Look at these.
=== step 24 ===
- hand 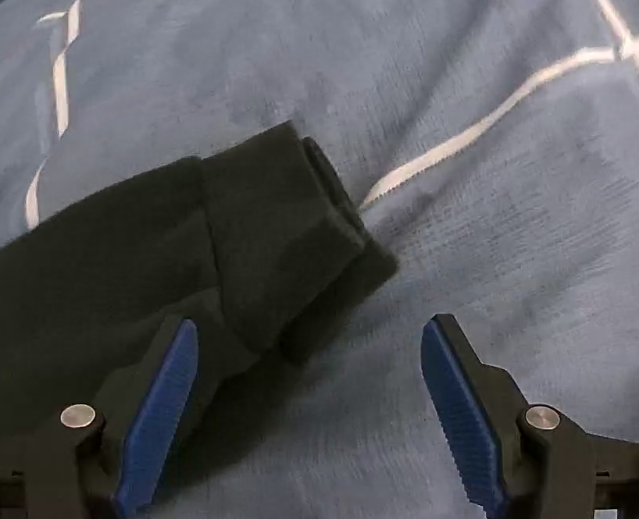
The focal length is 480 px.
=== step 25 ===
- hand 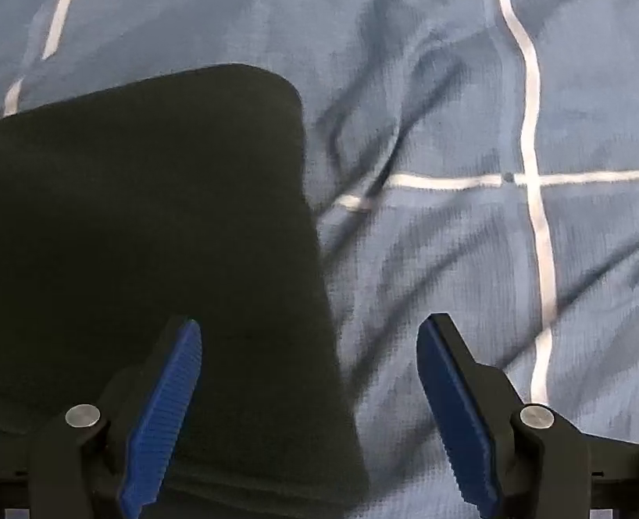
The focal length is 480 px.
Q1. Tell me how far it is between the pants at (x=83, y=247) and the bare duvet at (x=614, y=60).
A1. 31.3 cm

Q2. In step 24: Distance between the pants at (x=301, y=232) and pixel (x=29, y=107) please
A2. 23.3 cm

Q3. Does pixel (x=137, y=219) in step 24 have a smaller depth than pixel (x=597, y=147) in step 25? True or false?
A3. true

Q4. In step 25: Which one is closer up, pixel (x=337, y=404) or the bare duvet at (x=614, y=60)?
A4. pixel (x=337, y=404)

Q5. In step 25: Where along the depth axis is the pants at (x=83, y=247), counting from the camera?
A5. 15.2 cm

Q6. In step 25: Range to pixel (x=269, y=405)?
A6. 14.1 cm

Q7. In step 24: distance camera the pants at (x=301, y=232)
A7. 16.1 cm

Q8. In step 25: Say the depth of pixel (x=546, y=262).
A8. 21.9 cm

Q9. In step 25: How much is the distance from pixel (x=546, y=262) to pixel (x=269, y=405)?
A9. 15.4 cm

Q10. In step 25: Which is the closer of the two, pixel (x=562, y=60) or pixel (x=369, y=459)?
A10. pixel (x=369, y=459)

